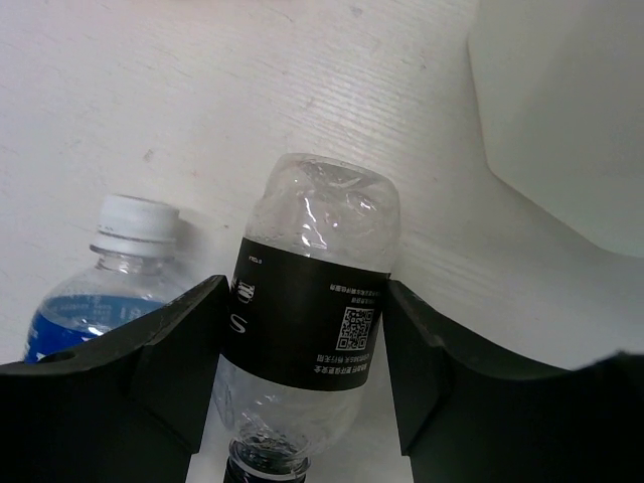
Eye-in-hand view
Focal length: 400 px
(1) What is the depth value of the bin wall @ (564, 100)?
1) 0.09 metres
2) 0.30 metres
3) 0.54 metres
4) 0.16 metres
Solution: 4
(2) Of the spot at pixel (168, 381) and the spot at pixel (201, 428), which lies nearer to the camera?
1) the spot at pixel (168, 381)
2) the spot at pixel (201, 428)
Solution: 1
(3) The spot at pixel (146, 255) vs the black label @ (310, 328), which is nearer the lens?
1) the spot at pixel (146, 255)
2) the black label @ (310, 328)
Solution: 2
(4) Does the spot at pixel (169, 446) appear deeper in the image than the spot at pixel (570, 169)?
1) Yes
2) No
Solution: 2
